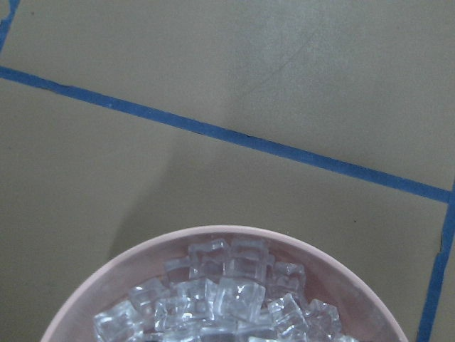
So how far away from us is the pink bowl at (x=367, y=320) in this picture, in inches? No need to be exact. around 7 inches
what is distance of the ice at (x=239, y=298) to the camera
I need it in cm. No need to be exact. around 20 centimeters
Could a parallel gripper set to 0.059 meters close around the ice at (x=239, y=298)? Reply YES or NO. YES
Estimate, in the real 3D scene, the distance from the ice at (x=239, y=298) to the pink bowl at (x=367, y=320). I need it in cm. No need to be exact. around 7 centimeters
